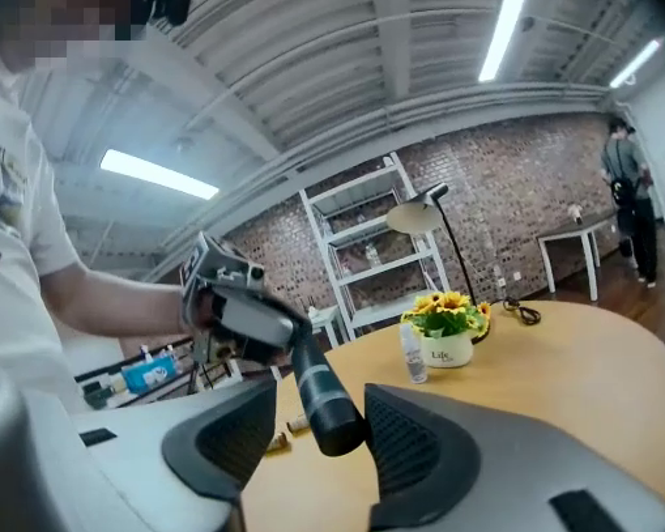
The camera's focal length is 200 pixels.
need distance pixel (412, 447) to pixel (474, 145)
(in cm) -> 321 cm.
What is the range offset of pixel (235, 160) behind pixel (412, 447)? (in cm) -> 230 cm.
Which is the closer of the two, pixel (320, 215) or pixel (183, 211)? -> Pixel (320, 215).
